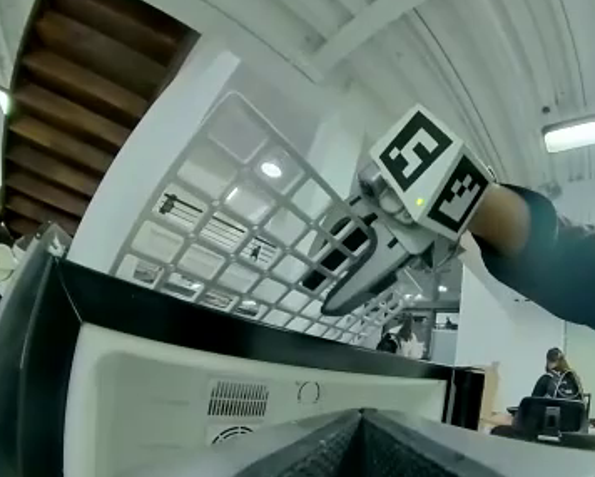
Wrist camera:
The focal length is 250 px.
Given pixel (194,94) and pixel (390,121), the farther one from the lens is pixel (390,121).
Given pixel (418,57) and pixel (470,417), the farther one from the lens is pixel (418,57).
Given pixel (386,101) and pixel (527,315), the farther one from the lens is pixel (527,315).
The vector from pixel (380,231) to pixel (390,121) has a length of 1.96 m.
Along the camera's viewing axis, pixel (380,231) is 0.21 m out.
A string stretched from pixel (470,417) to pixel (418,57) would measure 1.79 m.
